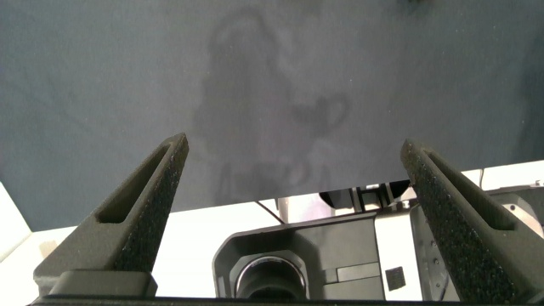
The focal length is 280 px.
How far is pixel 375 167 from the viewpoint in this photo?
30.7cm

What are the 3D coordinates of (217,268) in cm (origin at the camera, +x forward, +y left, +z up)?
(37.3, 7.4, -15.7)

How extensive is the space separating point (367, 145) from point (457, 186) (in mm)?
205

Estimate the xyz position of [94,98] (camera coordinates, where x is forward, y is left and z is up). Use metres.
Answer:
(0.253, 0.164, 0.051)

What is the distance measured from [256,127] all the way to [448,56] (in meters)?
0.200

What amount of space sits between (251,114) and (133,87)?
11.1cm

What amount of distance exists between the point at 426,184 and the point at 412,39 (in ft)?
0.682

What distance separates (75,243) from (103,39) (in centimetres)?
22.6

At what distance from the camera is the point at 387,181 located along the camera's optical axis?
0.315 meters

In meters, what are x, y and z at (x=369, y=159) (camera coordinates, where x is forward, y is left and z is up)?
(0.302, -0.107, -0.007)

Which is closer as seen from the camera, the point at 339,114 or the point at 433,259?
the point at 339,114

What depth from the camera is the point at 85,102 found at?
0.254 meters

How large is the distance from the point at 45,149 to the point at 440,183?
0.329 m

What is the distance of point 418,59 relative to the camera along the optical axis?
0.265 m

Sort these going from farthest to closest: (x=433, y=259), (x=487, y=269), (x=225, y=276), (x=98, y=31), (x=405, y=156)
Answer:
(x=433, y=259), (x=225, y=276), (x=98, y=31), (x=405, y=156), (x=487, y=269)

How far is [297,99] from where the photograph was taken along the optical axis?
271 millimetres

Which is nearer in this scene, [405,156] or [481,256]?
[481,256]

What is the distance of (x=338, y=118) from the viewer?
0.282m

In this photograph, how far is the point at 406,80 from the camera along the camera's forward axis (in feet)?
0.894

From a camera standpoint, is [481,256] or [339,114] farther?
[339,114]

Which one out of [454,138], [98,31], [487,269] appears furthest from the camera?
[454,138]

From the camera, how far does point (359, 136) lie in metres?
0.292

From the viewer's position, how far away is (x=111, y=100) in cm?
25.5
